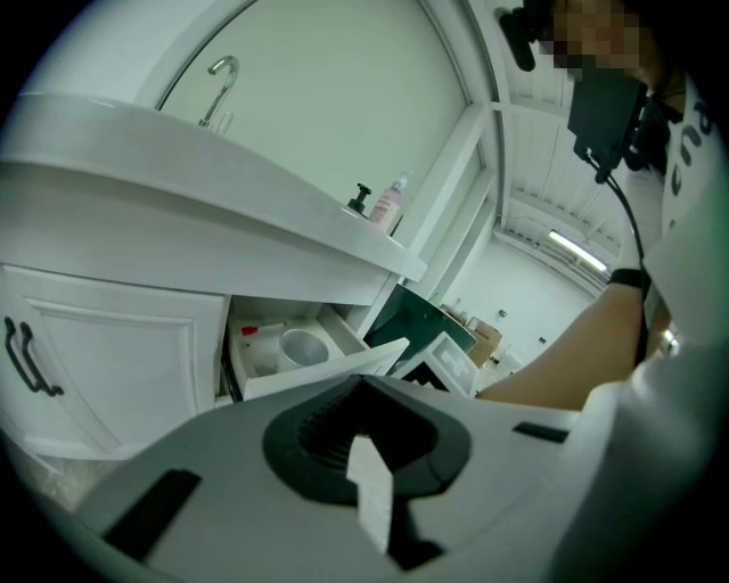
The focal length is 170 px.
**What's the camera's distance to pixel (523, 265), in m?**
2.776 m.

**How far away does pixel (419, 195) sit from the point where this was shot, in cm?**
123.2 cm.

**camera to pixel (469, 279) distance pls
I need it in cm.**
332.7 cm.

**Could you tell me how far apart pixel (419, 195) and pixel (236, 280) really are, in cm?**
144.3 cm.

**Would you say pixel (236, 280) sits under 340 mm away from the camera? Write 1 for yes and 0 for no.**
1

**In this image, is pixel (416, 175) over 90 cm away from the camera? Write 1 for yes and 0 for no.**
1

